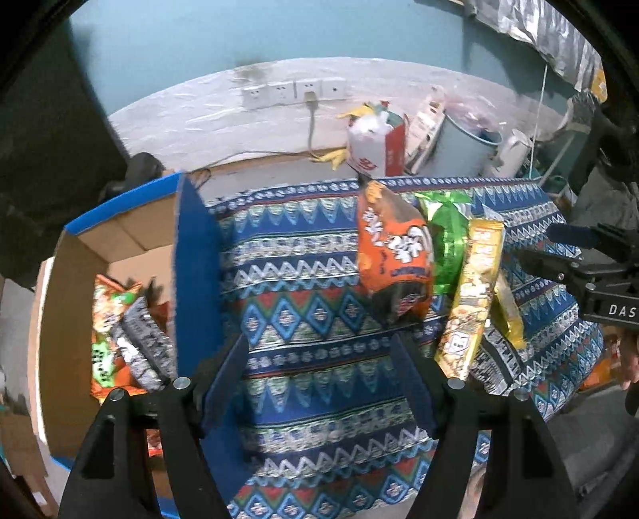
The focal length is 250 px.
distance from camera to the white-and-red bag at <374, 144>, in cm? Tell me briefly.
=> The depth of the white-and-red bag at <374, 144> is 62.0 cm.
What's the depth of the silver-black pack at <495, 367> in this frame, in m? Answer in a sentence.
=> The silver-black pack at <495, 367> has a depth from the camera of 0.200 m.
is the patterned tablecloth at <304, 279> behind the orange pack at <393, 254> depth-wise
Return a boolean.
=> True
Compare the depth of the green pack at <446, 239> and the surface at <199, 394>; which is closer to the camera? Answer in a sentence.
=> Between the green pack at <446, 239> and the surface at <199, 394>, the lens is nearest to the surface at <199, 394>.
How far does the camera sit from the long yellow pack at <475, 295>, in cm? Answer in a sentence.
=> From the viewpoint of this photo, the long yellow pack at <475, 295> is 20.9 cm away.
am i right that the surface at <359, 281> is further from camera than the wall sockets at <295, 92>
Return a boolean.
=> False
